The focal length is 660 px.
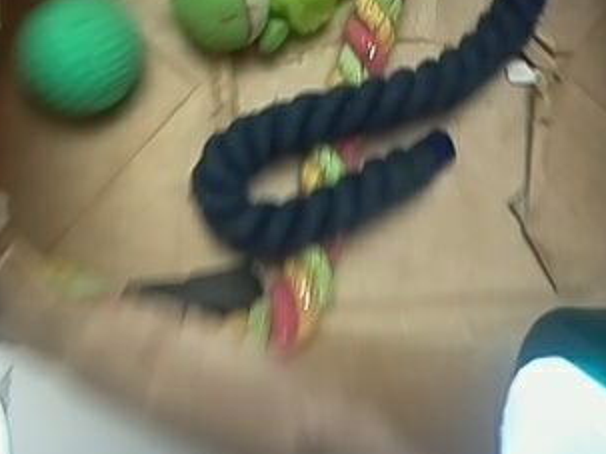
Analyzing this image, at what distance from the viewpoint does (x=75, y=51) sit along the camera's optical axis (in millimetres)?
195

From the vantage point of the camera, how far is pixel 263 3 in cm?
20.3

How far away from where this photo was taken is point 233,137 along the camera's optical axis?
8.27 inches

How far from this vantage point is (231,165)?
0.686 feet

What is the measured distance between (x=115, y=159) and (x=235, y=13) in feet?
0.221

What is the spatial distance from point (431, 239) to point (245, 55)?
0.297 ft

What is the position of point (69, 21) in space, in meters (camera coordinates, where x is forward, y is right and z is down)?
(0.194, -0.073, -0.064)

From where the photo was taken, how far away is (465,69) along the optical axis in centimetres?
21.6

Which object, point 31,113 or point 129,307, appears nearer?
point 129,307

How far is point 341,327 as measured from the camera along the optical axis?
22.8 centimetres

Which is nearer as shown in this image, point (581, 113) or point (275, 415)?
point (275, 415)

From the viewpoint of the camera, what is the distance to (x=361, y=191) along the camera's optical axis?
0.695 feet

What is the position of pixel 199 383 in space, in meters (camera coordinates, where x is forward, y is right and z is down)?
(0.114, -0.017, 0.026)

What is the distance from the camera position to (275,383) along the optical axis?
0.379ft

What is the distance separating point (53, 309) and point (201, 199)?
102 millimetres

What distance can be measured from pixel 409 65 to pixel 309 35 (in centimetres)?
3.7

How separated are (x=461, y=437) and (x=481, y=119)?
106mm

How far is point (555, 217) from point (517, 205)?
0.044 feet

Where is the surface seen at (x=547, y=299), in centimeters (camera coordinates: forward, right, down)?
(23.3, 8.1, 2.4)

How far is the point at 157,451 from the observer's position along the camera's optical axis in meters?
0.224
